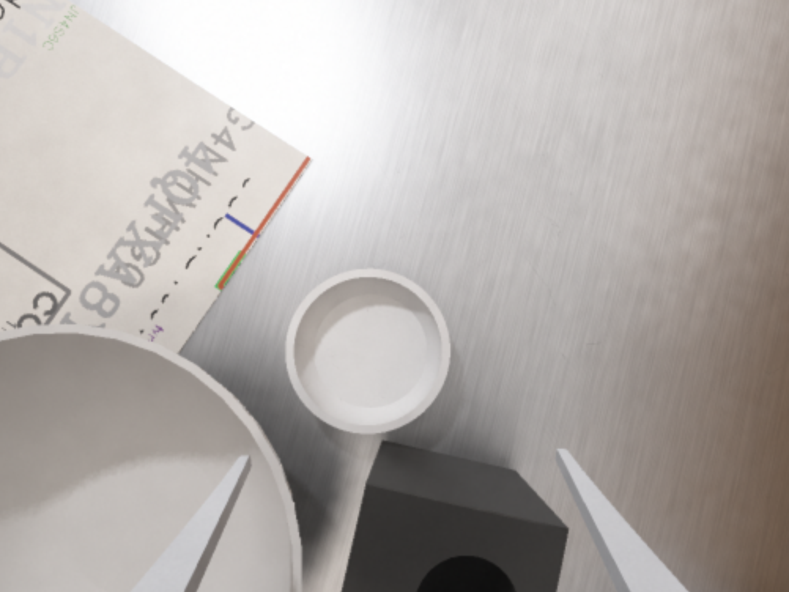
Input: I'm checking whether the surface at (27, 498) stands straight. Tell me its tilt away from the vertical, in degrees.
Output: 52 degrees.
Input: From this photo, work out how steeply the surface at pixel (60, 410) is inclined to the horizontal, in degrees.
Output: 46 degrees.
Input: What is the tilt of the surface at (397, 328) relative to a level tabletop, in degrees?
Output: 0 degrees.
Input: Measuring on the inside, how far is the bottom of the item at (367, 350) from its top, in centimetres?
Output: 1.3 cm.
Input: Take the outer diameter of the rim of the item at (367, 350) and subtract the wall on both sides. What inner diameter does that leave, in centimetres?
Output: 6.3 cm.
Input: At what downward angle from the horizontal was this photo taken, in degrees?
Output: 82 degrees.
